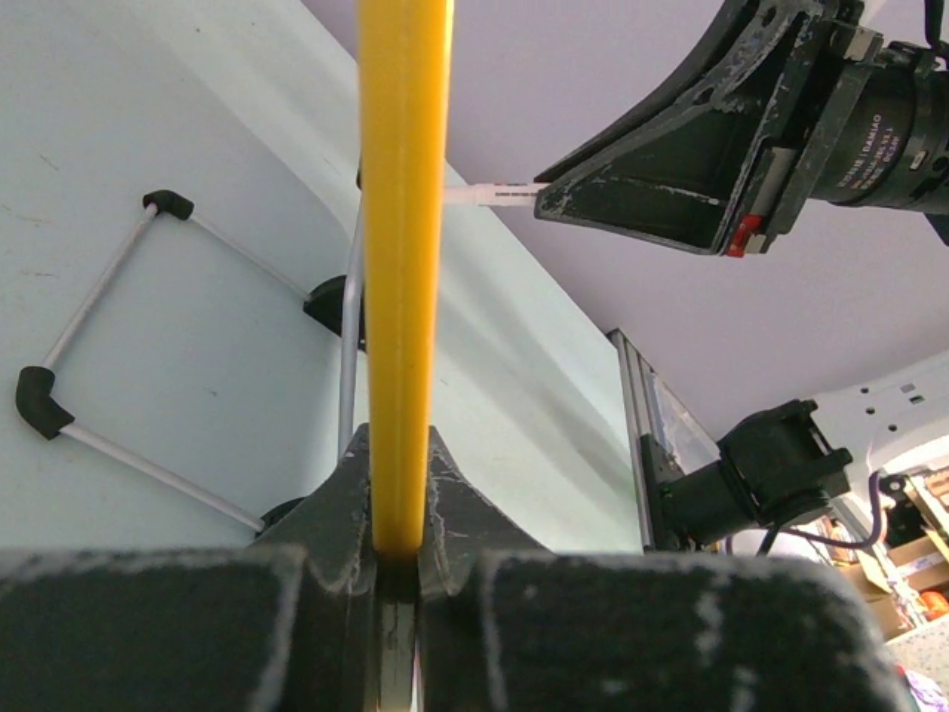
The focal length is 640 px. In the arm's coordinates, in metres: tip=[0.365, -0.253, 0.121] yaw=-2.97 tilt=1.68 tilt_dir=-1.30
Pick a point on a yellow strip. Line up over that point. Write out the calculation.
Yellow strip: at (407, 186)
Going straight down, the gripper lands at: (155, 619)
Gap right in the picture ~ -0.058 m, ignoring height (the point only appears right of the landing spot because of the viewpoint)
Gap up in the picture ~ -0.047 m, ignoring height (the point only appears above the landing spot because of the viewpoint)
Picture right, in the arm's axes = (cos(yaw), sin(yaw)) = (cos(-2.97), sin(-2.97)) = (-0.985, -0.171)
Picture up, in the arm's axes = (-sin(yaw), cos(yaw)) = (0.171, -0.985)
Move = gap right * picture right + gap up * picture up = -0.058 * (-0.985, -0.171) + (-0.047) * (0.171, -0.985) = (0.049, 0.056) m
Goal = tip + move = (0.365, -0.253) + (0.049, 0.056) = (0.414, -0.197) m
Length of the move = sqrt(0.049**2 + 0.056**2) = 0.074 m
Lined up before the move (within 0.02 m)? 0.074 >= 0.02, so no
